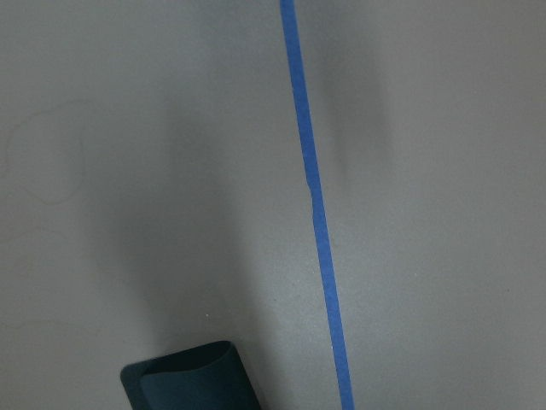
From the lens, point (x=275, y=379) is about 31.7cm away.
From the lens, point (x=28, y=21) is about 28.6cm away.
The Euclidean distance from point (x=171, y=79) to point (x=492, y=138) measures 23.7cm.
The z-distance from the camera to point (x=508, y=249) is 29.5cm.
